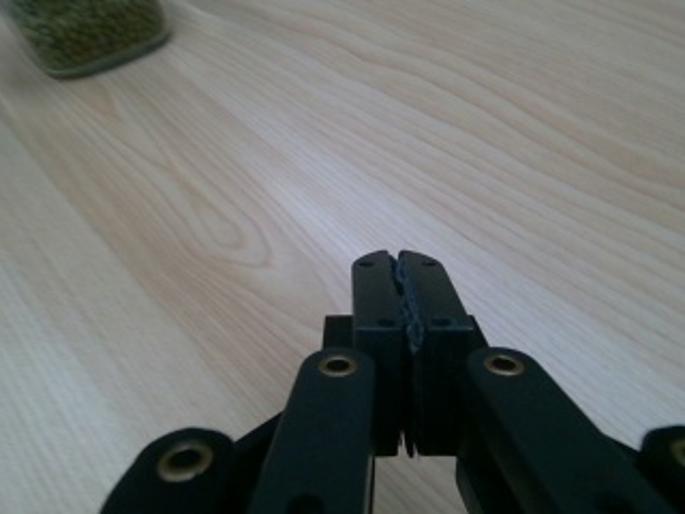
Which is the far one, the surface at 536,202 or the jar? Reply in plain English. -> The jar is more distant.
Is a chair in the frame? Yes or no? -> No
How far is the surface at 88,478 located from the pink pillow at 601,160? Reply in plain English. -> I don't see a pink pillow.
